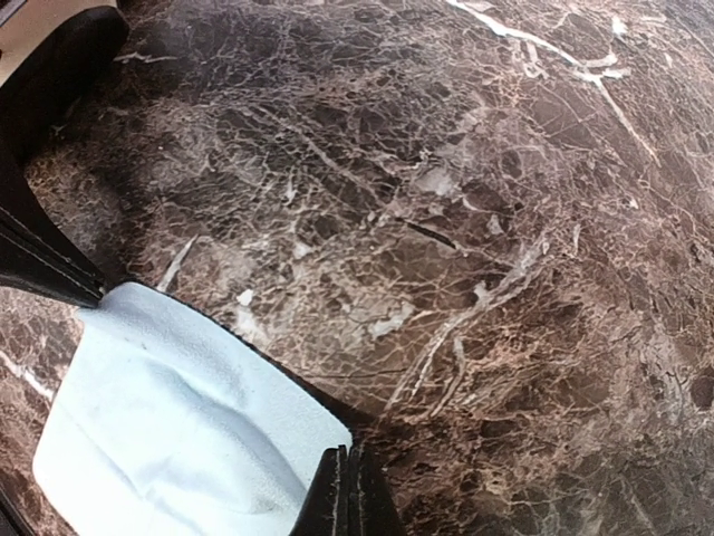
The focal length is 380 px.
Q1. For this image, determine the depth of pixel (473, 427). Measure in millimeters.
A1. 110 mm

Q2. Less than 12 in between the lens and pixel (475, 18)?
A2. yep

